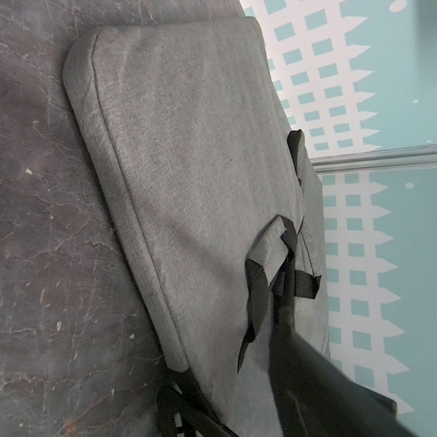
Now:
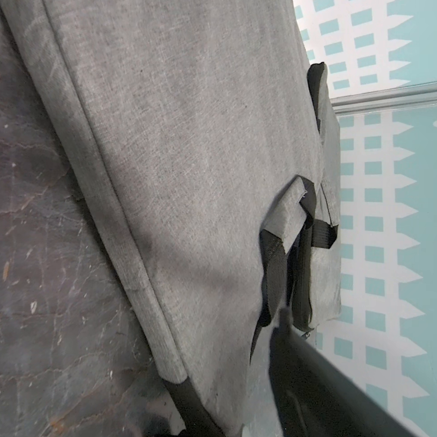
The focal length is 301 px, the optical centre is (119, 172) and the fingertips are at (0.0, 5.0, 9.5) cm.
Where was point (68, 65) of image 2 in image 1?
[111, 138]
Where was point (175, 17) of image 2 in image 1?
[177, 100]
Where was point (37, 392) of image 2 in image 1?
[57, 396]
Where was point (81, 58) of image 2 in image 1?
[120, 134]
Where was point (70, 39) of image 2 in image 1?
[113, 123]
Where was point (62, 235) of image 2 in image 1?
[81, 271]
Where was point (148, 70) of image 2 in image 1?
[159, 138]
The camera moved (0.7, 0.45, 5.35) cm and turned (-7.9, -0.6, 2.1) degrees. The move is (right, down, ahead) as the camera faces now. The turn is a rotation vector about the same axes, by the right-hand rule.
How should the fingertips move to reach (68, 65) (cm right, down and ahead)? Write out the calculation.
Match in image 1: (111, 138)
Lens distortion: small, but non-square pixels can throw off triangulation
Depth by eye ≈ 11.4 cm
Right of the camera ≈ -2.0 cm
Down from the camera ≈ -3.8 cm
Offset = (right, down, depth) − fingertips = (-2.0, -3.8, 11.4) − (0.0, 5.0, 9.5) = (-2.0, -8.8, 1.9) cm
Between the fingers? no
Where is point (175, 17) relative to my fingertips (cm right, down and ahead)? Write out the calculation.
Match in image 1: (177, 100)
Lens distortion: small, but non-square pixels can throw off triangulation
Depth by eye ≈ 16.1 cm
Right of the camera ≈ 3.0 cm
Down from the camera ≈ -7.8 cm
Offset = (right, down, depth) − fingertips = (3.0, -7.8, 16.1) − (0.0, 5.0, 9.5) = (3.0, -12.8, 6.6) cm
Between the fingers? no
